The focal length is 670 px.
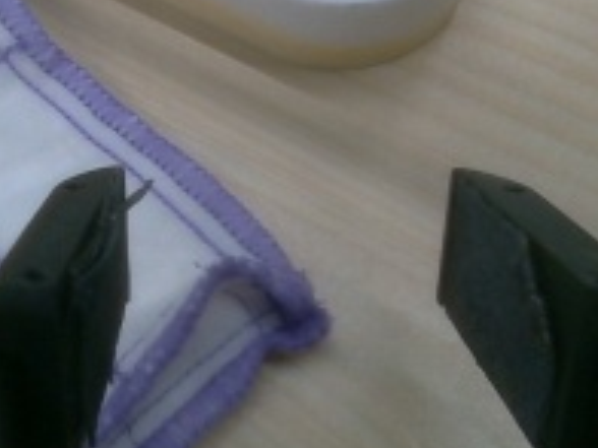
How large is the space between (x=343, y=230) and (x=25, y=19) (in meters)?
0.09

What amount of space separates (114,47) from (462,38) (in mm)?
88

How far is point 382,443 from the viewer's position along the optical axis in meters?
0.13

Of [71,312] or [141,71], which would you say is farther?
[141,71]

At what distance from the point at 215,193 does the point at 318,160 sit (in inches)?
1.00

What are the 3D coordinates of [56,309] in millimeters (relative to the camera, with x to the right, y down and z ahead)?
(-25, 9, 66)

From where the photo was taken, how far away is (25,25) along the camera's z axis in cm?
15.4

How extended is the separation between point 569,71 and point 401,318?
0.07m

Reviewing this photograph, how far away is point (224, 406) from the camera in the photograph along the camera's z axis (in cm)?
13.4

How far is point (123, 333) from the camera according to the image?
0.459ft

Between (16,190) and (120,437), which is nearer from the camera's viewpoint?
(120,437)

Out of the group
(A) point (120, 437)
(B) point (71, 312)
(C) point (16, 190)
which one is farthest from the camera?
(C) point (16, 190)

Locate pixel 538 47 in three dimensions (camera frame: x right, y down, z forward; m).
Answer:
(0.058, -0.044, 0.166)

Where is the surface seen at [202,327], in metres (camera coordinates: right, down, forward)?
(-0.021, 0.022, 0.141)

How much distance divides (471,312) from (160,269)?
73mm

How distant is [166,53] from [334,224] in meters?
0.06

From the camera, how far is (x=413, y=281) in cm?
14.6

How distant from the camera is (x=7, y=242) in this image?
0.482ft

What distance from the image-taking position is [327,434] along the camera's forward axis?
135mm

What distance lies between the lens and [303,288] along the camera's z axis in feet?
0.46

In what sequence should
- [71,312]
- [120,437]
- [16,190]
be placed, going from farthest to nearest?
[16,190] > [120,437] > [71,312]

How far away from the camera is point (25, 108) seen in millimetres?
157

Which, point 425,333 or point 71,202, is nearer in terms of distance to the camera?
point 71,202
